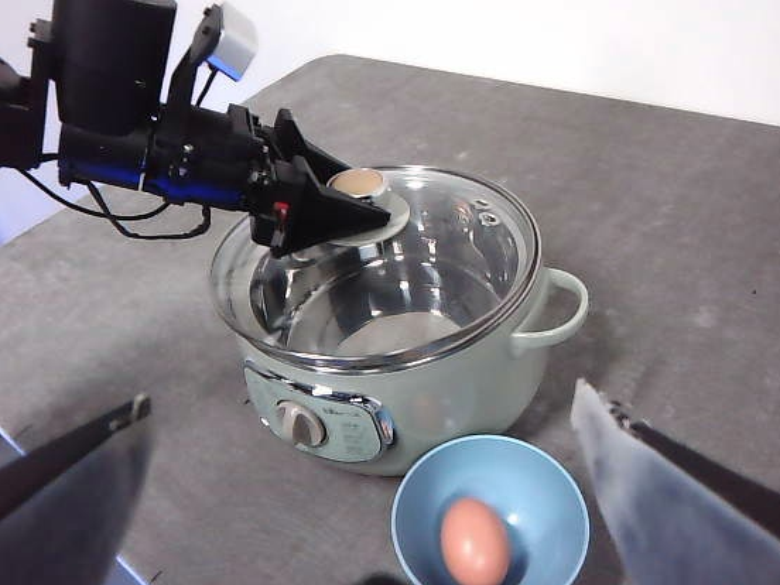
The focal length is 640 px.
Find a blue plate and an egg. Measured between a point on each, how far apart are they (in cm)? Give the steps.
Blue plate: pixel (530, 468), depth ~ 42.6 cm
Egg: pixel (476, 543), depth ~ 39.8 cm
Gap in the image plane ~ 5.6 cm
Depth gap = 42.6 - 39.8 = 2.8 cm
Total distance = sqrt(gap in the image plane**2 + depth gap**2) = sqrt(5.6**2 + 2.8**2) = 6.3 cm
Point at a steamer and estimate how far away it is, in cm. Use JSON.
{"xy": [474, 390], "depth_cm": 42.1}
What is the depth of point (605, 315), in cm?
57.1
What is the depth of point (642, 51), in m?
0.79
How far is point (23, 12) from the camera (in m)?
1.23
